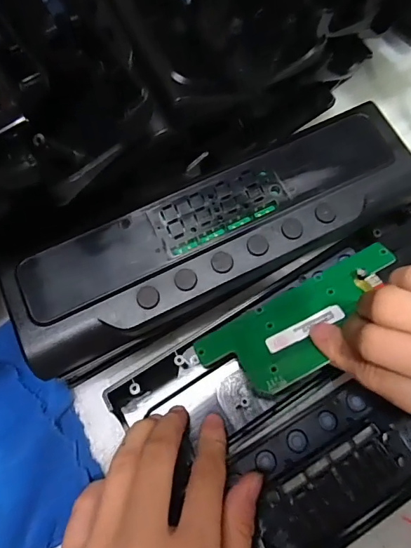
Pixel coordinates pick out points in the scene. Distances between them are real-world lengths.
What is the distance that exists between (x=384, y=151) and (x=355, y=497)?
0.202 m

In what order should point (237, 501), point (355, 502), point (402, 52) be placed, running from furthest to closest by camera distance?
point (402, 52), point (355, 502), point (237, 501)

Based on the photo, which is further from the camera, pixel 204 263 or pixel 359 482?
pixel 359 482

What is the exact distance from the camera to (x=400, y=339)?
0.188 meters

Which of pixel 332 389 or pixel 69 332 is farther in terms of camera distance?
pixel 332 389

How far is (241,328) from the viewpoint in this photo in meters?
0.266

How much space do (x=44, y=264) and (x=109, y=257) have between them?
0.034m

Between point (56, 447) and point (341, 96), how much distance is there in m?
0.325

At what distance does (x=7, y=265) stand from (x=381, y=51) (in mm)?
340

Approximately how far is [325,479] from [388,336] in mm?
113

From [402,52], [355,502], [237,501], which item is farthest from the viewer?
[402,52]

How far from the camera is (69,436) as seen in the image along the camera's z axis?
0.262 metres

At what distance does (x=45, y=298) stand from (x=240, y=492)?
14.2cm

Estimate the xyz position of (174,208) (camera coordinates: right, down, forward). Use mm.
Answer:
(-18, -38, 238)

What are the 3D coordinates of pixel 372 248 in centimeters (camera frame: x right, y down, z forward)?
(11.0, -1.8, 27.6)

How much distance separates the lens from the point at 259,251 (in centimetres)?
23.1

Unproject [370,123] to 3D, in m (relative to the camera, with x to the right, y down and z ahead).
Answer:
(0.102, -0.093, 0.250)

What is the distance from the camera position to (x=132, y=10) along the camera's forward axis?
214mm

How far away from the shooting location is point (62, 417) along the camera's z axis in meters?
0.264

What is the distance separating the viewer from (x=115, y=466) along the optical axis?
0.726 feet

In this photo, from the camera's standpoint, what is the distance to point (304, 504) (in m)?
0.251

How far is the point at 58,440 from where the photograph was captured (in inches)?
10.21

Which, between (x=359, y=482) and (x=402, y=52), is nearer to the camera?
(x=359, y=482)
